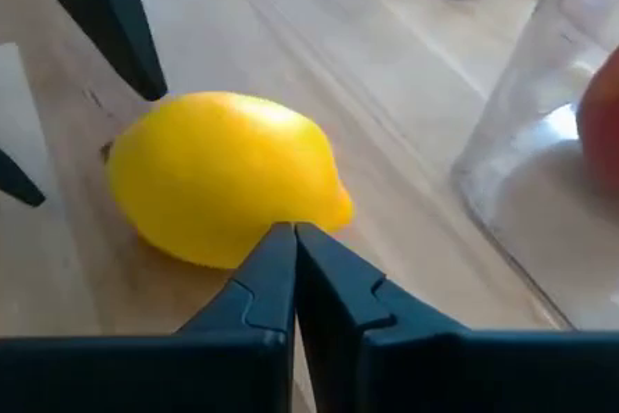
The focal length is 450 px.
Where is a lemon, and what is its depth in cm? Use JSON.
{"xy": [223, 170], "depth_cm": 11.6}
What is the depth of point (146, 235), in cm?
12.9
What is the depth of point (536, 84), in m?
0.212
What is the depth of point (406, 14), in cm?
23.7
